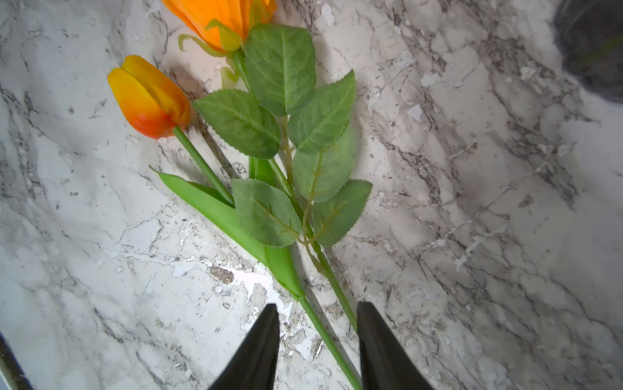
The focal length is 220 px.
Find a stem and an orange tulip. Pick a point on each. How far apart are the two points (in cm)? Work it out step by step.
Stem: at (204, 167), depth ≈ 13.1 cm
Orange tulip: at (154, 104), depth ≈ 11.6 cm
Difference in the image plane ≈ 3.5 cm
Depth difference = 13.1 - 11.6 = 1.5 cm
Distance = sqrt(difference in the image plane^2 + depth difference^2) = sqrt(3.5^2 + 1.5^2) = 3.8 cm
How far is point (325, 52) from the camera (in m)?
0.15
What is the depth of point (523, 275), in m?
0.15
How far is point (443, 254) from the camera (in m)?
0.15
